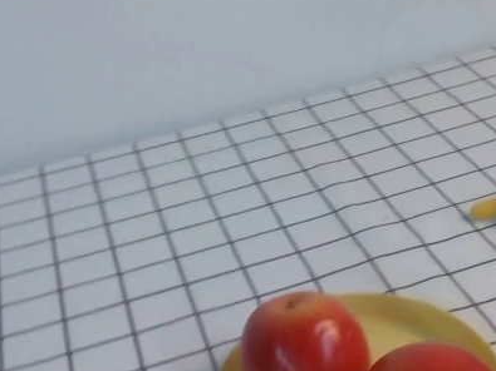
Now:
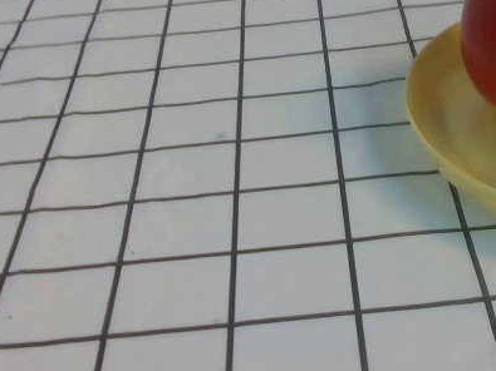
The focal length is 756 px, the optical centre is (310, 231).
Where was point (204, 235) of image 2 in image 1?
out of view
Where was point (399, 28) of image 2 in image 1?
[199, 336]
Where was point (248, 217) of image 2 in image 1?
out of view
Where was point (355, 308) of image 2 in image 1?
out of view
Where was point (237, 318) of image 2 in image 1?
out of view
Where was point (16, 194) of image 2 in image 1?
out of view
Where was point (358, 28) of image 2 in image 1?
[166, 339]
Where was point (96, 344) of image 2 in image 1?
out of view
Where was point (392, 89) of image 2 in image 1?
out of view
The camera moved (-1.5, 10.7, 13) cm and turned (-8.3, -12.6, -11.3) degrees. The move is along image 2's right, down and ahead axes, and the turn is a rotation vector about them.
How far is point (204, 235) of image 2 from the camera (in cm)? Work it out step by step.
Match in image 1: out of view, so can't triangulate
Depth by eye ≈ 32.6 cm
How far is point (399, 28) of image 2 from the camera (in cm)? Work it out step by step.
Match in image 1: (199, 336)
Lens distortion: small
Corrected for the turn = (199, 336) rotated by (8.3, 12.6, 11.3) degrees = (358, 219)
Shift in y = 219 - 28 = 191 px
Pixels from centre = 219 - 231 = -12 px
Depth = (focal length · move down - pixels from centre · move ahead) / shift = (756 · 10.7 - (-12) · 13) / 191 = (8089.2 - (-156)) / 191 = 8245.2 / 191 = 43.2 cm
